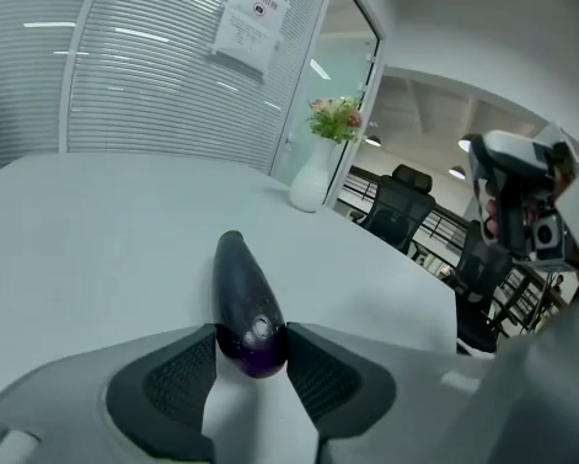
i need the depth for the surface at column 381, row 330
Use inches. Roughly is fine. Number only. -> 8
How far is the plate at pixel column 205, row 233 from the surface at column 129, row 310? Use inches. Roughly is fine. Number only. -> plate not found
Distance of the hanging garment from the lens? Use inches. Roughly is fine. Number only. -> not in frame
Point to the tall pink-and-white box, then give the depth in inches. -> not in this picture
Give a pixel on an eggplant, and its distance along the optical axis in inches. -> column 237, row 280, 4 inches
